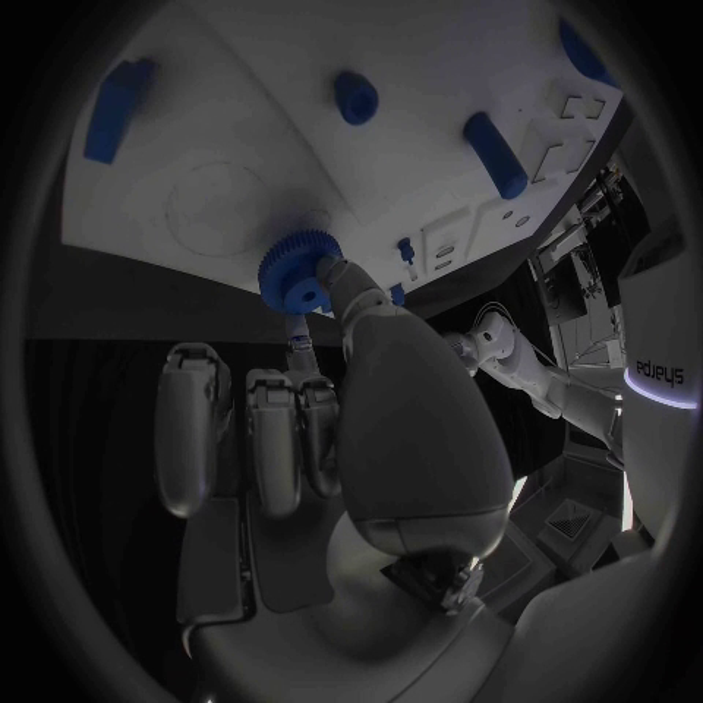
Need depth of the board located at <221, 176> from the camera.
0.07m.
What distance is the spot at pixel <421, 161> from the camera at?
0.09m.
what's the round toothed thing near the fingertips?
It's a blue gear.
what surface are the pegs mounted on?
a white board or panel
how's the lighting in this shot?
dim, with dark vignetted edges
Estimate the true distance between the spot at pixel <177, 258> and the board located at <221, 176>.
0.06m.
